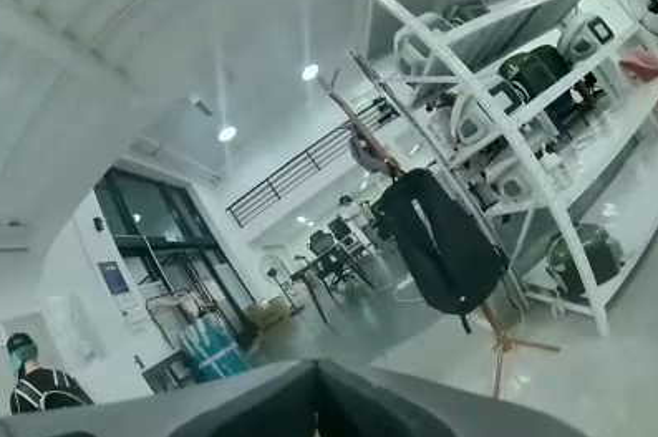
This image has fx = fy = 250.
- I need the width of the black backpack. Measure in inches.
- The black backpack: about 12.2 inches.
